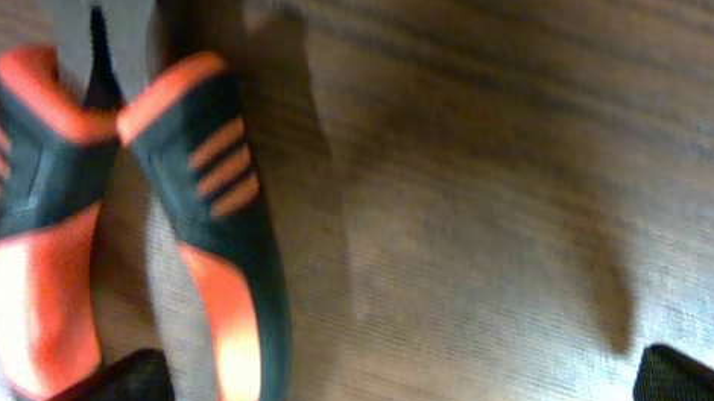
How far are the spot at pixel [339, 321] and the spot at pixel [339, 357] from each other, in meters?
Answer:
It comes to 0.009 m.
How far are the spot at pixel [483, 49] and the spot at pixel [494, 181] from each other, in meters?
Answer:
It comes to 0.024 m.
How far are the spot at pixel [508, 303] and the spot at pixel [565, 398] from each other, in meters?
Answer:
It comes to 0.027 m.
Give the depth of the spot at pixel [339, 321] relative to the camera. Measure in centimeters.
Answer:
10.4 cm, roughly.
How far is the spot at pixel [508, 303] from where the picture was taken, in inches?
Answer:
Maybe 3.8 in.
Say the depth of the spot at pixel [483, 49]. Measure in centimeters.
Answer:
It's 8.1 cm away.
